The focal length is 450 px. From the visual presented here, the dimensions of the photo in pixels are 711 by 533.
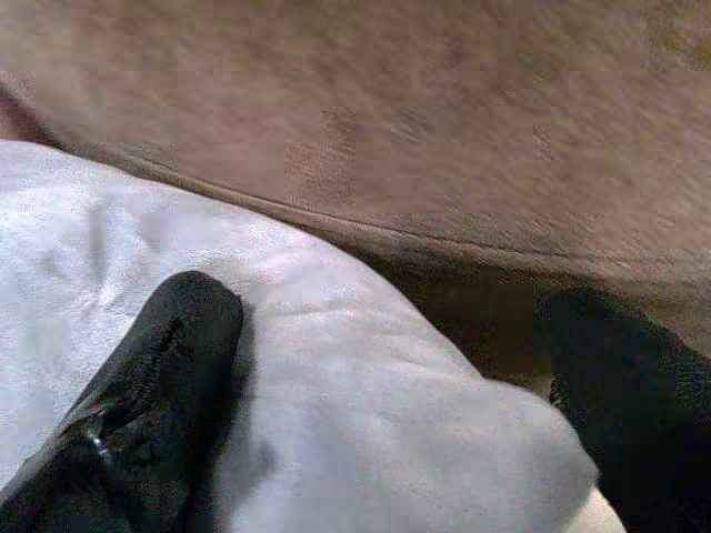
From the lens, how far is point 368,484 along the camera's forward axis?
6.2 cm

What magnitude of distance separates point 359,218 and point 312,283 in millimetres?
37

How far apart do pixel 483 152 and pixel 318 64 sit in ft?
0.140

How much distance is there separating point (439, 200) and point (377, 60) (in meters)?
0.040

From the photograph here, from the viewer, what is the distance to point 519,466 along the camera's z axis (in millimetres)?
64

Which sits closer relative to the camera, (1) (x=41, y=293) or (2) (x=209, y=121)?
(1) (x=41, y=293)

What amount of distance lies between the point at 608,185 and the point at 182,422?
0.097 m

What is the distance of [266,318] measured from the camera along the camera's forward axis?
96 millimetres

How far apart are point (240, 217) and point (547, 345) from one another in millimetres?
86

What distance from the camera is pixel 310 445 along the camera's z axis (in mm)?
68

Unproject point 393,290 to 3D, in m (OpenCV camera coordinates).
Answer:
(0.009, 0.007, 0.110)

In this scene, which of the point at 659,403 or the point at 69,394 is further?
the point at 69,394

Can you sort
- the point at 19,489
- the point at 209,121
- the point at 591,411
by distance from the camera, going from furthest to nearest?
the point at 209,121 > the point at 591,411 > the point at 19,489

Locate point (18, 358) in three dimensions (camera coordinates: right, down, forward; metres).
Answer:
(-0.067, 0.019, 0.090)

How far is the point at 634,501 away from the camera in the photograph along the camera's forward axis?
65 millimetres

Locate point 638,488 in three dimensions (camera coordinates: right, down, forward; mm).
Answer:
(41, 33, 65)

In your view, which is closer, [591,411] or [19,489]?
[19,489]

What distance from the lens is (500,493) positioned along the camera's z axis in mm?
61

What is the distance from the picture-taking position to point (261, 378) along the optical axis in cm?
8.1

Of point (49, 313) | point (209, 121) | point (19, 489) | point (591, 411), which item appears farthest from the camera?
point (209, 121)

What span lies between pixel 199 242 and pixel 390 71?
0.198 feet

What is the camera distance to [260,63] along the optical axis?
0.351ft

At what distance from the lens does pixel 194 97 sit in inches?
4.85
